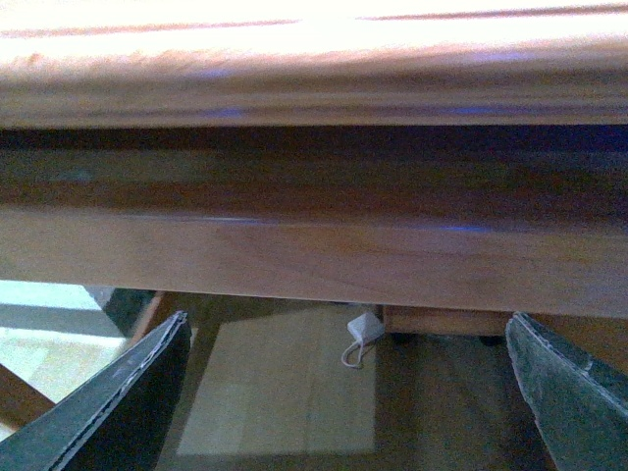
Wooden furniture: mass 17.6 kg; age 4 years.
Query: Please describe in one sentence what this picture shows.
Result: The picture shows a close-up view of horizontal brown wooden surfaces, with a small pale object with a loop beneath them and dark, ridged gripper fingers at the lower left and lower right.
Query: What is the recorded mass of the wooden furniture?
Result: 17.6 kg
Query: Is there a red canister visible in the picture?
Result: No, there is no red canister visible.
Query: Depth estimate for the spot at pixel x=301, y=392, please. Answer in a sentence.
Result: Its depth is about 79.6 centimetres.
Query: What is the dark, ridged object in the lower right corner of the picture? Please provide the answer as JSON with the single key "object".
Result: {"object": "gripper finger"}
Query: So how far is the point at x=363, y=329 from the spot at pixel x=92, y=251? Tell me briefly.
Result: Straight line: 74.7 centimetres.
Query: Need to know the nearer one: the spot at pixel x=422, y=450 or the spot at pixel x=285, y=282. Answer in a sentence.
Result: The closer one is the spot at pixel x=285, y=282.
Query: The spot at pixel x=120, y=274 or the point at x=363, y=329: which one is farther away from the camera? Tell me briefly.
Result: the point at x=363, y=329
